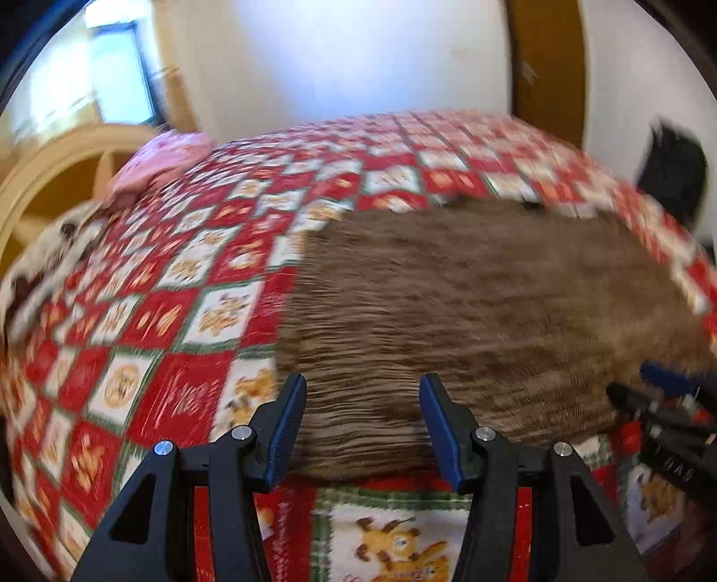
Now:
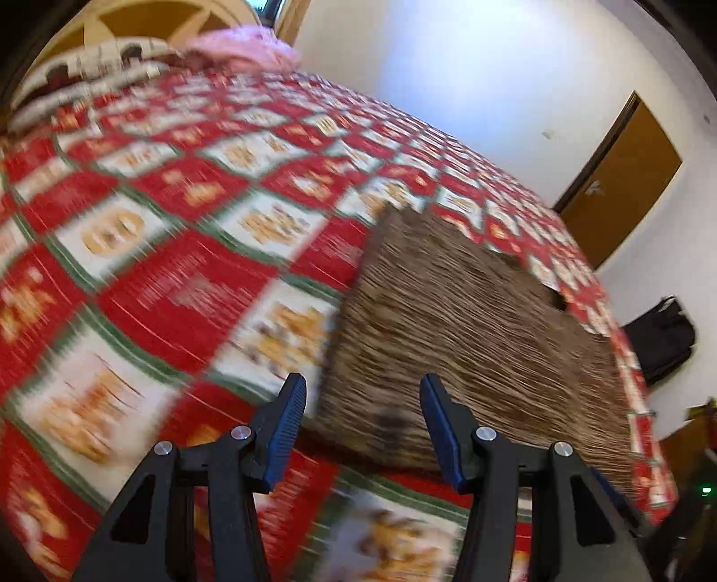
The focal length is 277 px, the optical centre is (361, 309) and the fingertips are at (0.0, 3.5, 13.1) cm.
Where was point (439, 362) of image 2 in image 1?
[374, 364]
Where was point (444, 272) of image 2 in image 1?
[371, 265]
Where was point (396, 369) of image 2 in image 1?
[335, 389]
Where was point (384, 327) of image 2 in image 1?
[310, 358]
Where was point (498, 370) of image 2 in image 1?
[456, 334]
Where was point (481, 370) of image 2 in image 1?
[429, 346]
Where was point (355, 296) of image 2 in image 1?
[282, 343]
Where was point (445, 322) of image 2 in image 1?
[371, 320]
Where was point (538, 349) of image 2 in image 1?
[509, 278]
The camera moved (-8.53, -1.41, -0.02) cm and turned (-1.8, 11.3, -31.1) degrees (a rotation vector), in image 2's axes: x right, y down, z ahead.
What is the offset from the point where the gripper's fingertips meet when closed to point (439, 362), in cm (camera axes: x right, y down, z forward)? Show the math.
Same point in image 1: (374, 364)
Lens distortion: small
Corrected for the turn = (374, 364) rotated by (1.8, -11.3, 31.1) degrees = (293, 341)
Shift in x = 293 - 439 = -146 px
Pixels from centre = 293 - 361 = -68 px
Depth = (focal length · move right - pixels from centre · move ahead) / shift = (277 · (-8.53) - (-68) · (-0.02)) / (-146) = (-2362.81 - 1.36) / (-146) = -2364.17 / (-146) = 16.2 cm
Right of the camera ≈ 4.8 cm
Down from the camera ≈ 3.3 cm
From the fingertips = (right, down, depth) - fingertips = (4.8, 3.3, 16.2) - (0.0, 3.5, 13.1) = (4.8, -0.2, 3.1) cm
Would the fingertips close on that exact spot? no
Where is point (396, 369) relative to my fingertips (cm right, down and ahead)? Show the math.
Same point in image 1: (335, 389)
Lens distortion: small
Corrected for the turn = (335, 389) rotated by (1.8, -11.3, 31.1) degrees = (243, 343)
Shift in x = 243 - 396 = -153 px
Pixels from centre = 243 - 361 = -118 px
Depth = (focal length · move right - pixels from centre · move ahead) / shift = (277 · (-8.53) - (-118) · (-0.02)) / (-153) = (-2362.81 - 2.36) / (-153) = -2365.17 / (-153) = 15.5 cm
Right of the camera = (x - centre x) · depth / focal length = (396 - 361) · 15.5 / 277 = 2.0 cm
Down from the camera = (y - centre y) · depth / focal length = (369 - 309) · 15.5 / 277 = 3.4 cm
From the fingertips = (right, down, depth) - fingertips = (2.0, 3.4, 15.5) - (0.0, 3.5, 13.1) = (2.0, -0.1, 2.4) cm
Would the fingertips close on that exact spot? no
